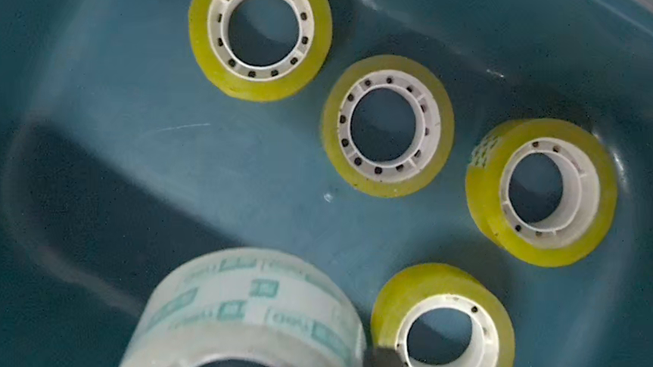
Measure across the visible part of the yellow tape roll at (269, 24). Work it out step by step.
Physical size ≈ 4.8 cm
Edges: (188, 24), (332, 24)
Apparent size = 332 − 188 = 144 px
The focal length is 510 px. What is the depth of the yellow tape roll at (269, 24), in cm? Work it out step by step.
Depth = focal length × physical size ÷ apparent size = 510 × 4.8 ÷ 144 = 17.0 cm
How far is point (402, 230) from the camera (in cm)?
18.7
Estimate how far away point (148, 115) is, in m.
0.18
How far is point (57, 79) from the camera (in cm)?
18.1
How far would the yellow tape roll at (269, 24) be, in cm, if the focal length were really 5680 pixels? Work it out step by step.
Depth = focal length × physical size ÷ apparent size = 5680 × 4.8 ÷ 144 = 189.3 cm
